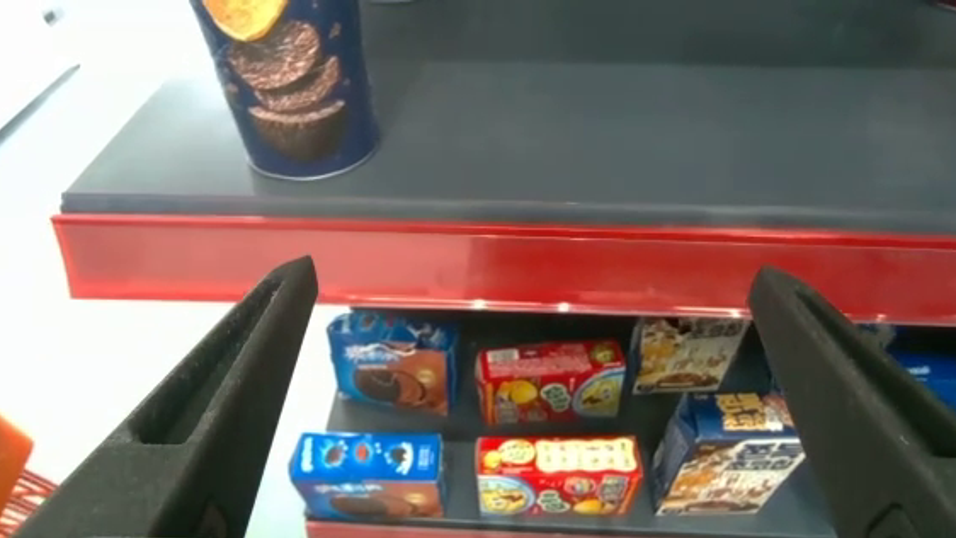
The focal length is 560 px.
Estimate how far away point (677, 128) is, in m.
0.278
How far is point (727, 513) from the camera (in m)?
0.531
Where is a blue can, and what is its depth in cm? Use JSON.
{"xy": [286, 45], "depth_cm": 21.3}
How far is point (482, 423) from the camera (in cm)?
60.0
